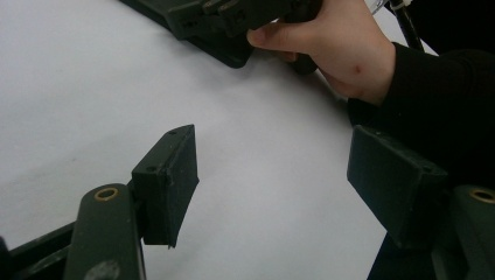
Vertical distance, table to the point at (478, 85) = 9.2 cm
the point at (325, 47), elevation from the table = 5.7 cm
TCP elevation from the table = 7.5 cm
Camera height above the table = 16.0 cm
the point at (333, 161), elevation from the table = 0.0 cm
